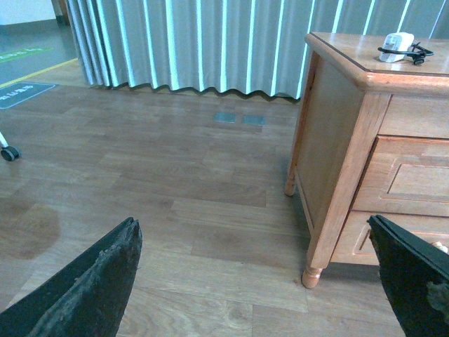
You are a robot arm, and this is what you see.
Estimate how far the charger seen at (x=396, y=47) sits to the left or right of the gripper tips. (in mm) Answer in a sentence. Taken left-right from the claw, the charger seen at (x=396, y=47) is located 246 mm right.
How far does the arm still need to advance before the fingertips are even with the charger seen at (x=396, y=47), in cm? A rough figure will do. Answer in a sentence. In the gripper's forward direction, the gap from the tips to the charger seen at (x=396, y=47) measures 37 cm.
